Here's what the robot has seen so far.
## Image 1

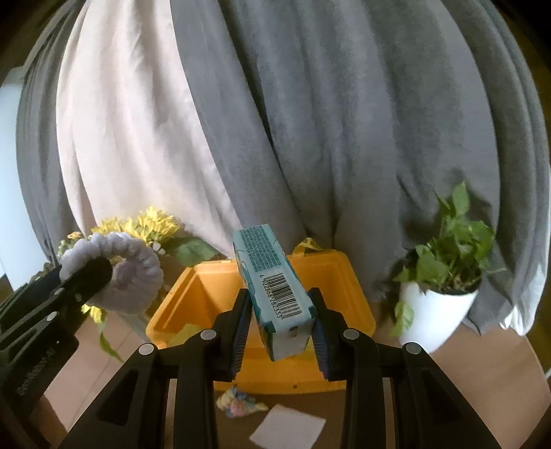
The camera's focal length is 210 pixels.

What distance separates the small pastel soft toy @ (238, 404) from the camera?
221 millimeters

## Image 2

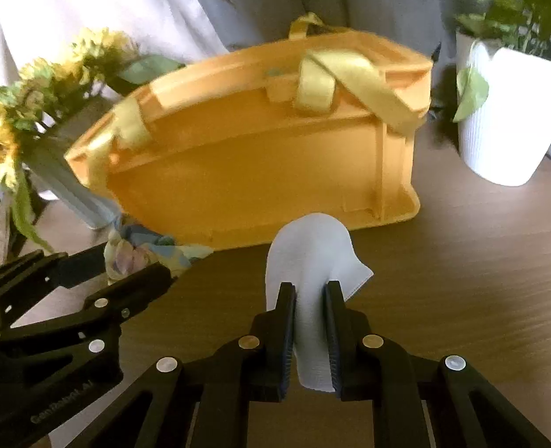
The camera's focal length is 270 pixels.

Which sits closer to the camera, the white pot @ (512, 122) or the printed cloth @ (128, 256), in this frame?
the printed cloth

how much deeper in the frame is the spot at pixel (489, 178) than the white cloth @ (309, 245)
95 millimeters

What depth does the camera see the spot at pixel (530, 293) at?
138 millimeters

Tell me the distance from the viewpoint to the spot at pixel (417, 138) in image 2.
307 millimeters

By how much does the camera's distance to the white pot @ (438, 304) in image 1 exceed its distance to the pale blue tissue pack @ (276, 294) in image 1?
107 millimeters

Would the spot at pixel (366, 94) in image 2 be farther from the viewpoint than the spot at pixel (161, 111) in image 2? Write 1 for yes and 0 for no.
0

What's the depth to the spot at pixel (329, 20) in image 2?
270 millimeters

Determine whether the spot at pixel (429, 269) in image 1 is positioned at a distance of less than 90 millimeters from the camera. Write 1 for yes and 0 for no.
0

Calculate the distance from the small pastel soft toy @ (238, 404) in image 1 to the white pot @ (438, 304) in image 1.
299 millimeters

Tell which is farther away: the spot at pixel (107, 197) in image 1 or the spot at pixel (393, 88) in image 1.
the spot at pixel (107, 197) in image 1

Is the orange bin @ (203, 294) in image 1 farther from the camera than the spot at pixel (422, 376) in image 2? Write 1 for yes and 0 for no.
1

